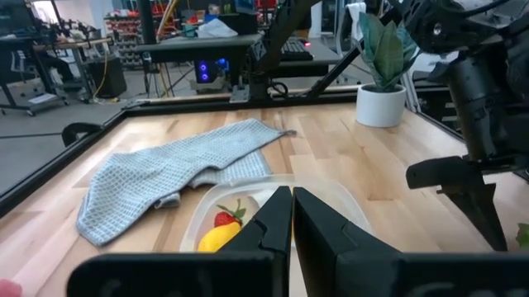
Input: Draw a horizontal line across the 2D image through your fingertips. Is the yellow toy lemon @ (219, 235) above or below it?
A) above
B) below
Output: B
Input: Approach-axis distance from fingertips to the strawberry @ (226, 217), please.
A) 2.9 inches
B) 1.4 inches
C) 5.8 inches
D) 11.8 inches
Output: C
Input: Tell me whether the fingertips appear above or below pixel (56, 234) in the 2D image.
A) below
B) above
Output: B
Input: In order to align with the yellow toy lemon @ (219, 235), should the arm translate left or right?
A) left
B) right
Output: A
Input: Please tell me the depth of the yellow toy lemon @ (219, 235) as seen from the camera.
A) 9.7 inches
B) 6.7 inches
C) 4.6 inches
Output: A
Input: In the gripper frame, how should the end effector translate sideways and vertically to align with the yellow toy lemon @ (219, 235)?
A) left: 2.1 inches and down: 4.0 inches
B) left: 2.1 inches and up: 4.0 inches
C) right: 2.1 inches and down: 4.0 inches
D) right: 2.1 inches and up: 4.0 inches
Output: A
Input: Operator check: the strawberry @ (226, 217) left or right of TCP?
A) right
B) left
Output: B
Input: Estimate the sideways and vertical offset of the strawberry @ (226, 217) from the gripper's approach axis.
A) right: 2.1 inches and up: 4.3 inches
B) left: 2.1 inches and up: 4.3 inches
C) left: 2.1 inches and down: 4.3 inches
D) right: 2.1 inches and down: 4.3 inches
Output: C
